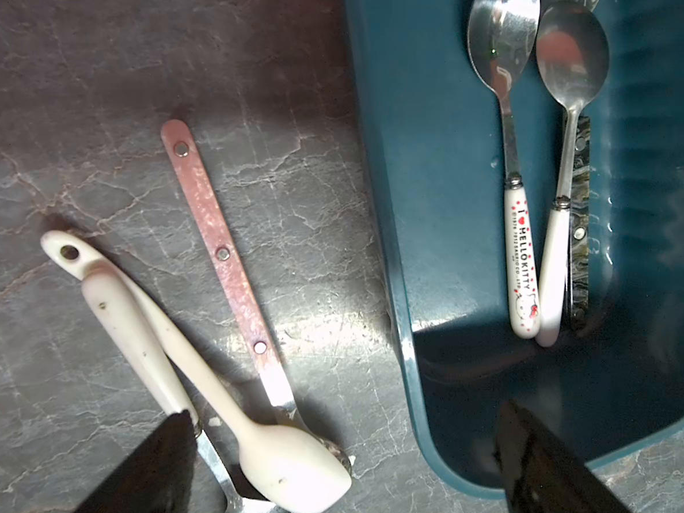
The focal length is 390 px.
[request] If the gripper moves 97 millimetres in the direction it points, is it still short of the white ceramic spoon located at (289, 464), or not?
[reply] no
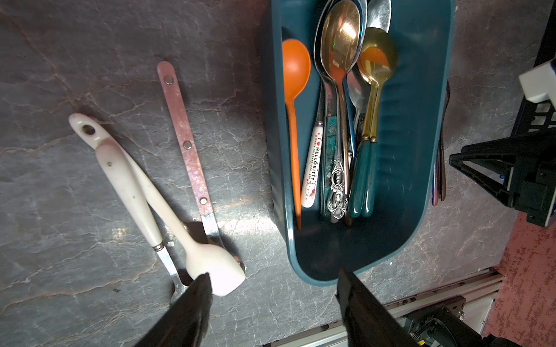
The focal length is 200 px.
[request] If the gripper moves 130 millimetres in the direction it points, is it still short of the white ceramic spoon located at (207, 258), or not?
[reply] no
